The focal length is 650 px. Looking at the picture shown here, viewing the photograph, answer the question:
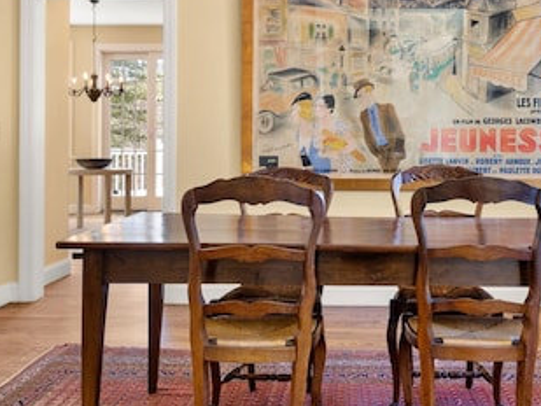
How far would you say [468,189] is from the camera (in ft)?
6.26

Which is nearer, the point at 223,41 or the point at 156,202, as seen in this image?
the point at 223,41

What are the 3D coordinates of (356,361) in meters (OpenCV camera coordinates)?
(0.44, 0.80, 3.25)

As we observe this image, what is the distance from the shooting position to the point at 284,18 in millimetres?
4383

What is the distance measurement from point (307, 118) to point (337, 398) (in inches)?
84.0

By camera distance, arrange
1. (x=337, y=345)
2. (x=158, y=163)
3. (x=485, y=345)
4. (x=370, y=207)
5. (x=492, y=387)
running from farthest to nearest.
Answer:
1. (x=158, y=163)
2. (x=370, y=207)
3. (x=337, y=345)
4. (x=492, y=387)
5. (x=485, y=345)

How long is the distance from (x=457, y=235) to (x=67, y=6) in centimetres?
463

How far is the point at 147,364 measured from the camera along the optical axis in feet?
10.3

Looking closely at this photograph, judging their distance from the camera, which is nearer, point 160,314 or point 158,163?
point 160,314

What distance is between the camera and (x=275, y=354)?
204 cm

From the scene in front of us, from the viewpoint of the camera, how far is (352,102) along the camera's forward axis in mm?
4346

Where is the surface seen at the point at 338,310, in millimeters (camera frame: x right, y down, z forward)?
(464, 722, 4337)

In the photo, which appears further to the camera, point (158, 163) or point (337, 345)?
point (158, 163)

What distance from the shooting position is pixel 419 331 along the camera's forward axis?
201 cm

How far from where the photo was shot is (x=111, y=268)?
223 cm

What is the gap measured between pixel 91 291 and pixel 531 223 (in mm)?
1669

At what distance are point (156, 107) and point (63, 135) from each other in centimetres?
432

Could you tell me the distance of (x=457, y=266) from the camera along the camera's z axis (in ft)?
6.58

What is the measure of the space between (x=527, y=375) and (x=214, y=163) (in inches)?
117

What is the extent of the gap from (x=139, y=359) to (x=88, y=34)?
761 centimetres

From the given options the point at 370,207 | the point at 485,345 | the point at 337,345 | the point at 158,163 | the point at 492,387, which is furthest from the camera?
the point at 158,163

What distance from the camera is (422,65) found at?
14.0ft

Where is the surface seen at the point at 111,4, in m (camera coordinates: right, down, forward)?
(-1.97, -2.51, 8.45)
